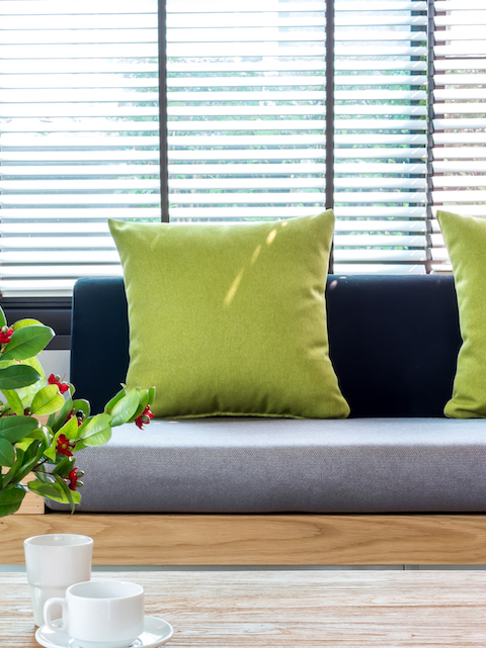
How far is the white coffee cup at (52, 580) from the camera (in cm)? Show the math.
Edge pixels: (39, 535), (39, 626)
Physical size ≈ 10.6 cm
Apparent size = 626 - 535 = 91 px
Focal length ≈ 830 px
Distance = focal length · physical size / apparent size = 830 · 10.6 / 91 = 96.7 cm
